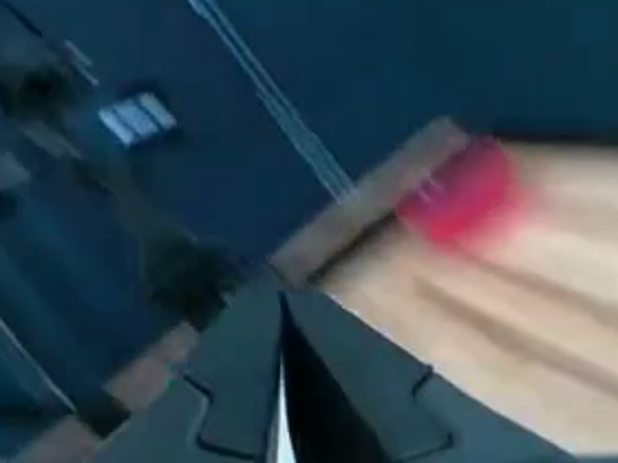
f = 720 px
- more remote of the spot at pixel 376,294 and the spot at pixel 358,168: spot at pixel 358,168
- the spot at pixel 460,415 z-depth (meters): 0.07
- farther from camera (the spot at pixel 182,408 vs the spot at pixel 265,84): spot at pixel 265,84
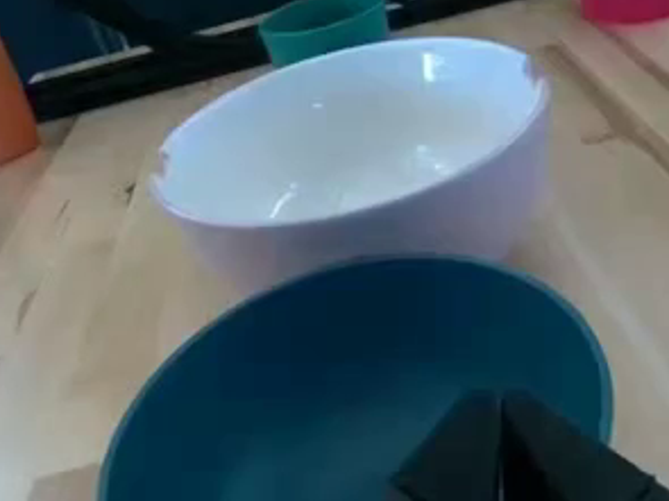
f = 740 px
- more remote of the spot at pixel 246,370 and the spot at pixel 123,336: spot at pixel 123,336
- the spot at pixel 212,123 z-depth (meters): 0.39
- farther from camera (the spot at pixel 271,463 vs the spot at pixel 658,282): spot at pixel 658,282
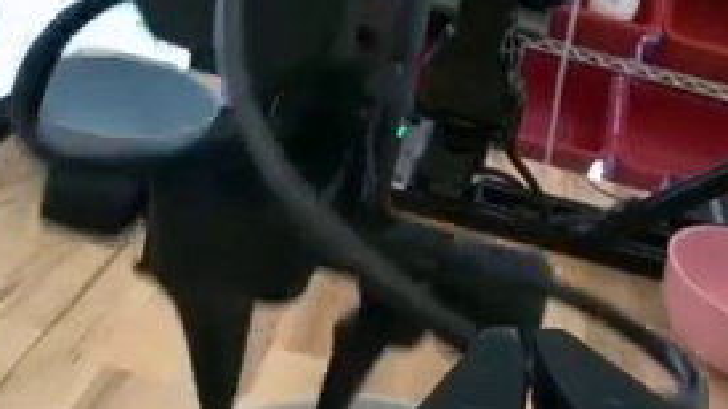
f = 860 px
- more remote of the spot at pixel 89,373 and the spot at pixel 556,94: spot at pixel 556,94
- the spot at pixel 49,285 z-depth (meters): 0.58
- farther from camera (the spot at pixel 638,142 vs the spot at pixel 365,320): spot at pixel 638,142
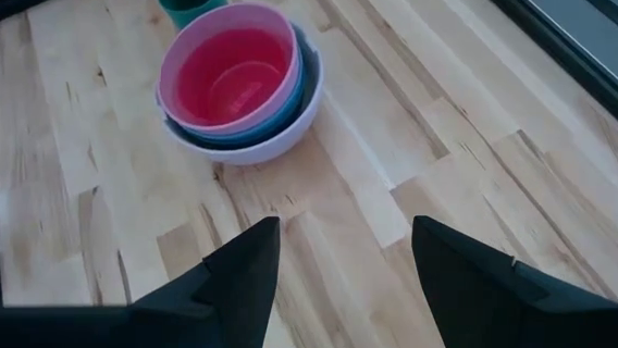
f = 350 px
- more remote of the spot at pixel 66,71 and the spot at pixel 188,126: spot at pixel 66,71
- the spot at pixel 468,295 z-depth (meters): 0.07
